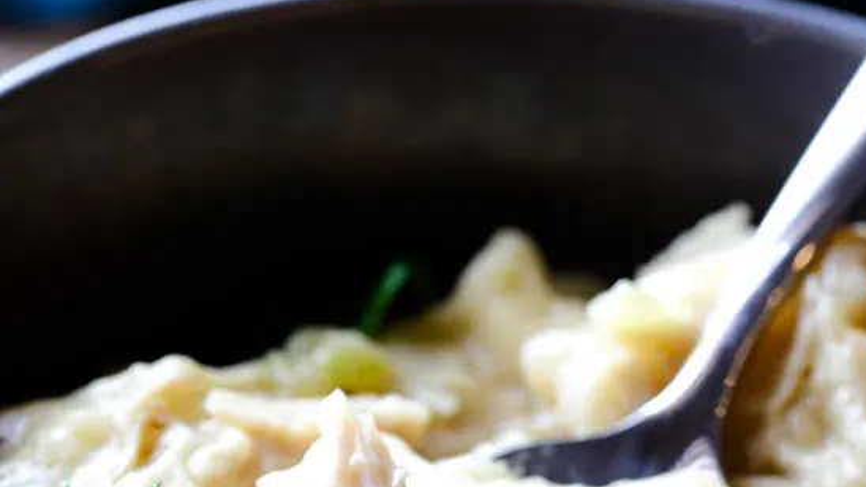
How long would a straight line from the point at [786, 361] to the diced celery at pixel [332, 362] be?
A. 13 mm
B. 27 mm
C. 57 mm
C
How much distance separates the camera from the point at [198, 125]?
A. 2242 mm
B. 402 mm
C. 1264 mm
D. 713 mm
B
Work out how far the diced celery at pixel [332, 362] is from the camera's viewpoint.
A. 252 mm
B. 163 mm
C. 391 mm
C
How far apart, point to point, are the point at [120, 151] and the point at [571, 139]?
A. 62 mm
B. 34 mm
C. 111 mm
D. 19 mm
A
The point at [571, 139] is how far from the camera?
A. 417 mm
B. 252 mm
A
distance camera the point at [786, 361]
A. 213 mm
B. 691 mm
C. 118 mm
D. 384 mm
D
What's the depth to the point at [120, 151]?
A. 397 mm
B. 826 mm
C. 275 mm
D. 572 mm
A
